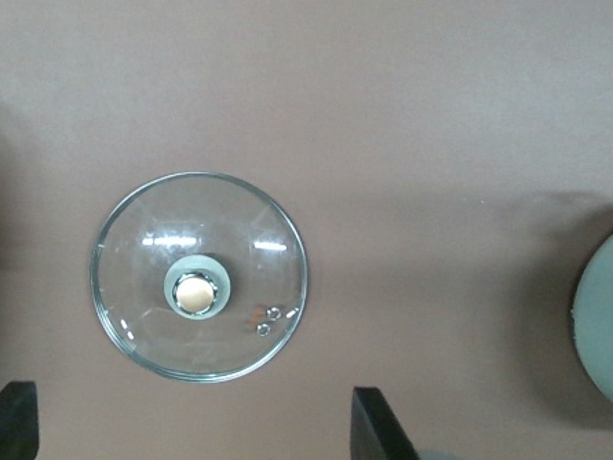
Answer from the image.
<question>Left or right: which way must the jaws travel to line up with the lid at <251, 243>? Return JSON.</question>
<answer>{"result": "right"}</answer>
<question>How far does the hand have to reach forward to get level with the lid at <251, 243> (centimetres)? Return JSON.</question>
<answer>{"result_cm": 43}</answer>
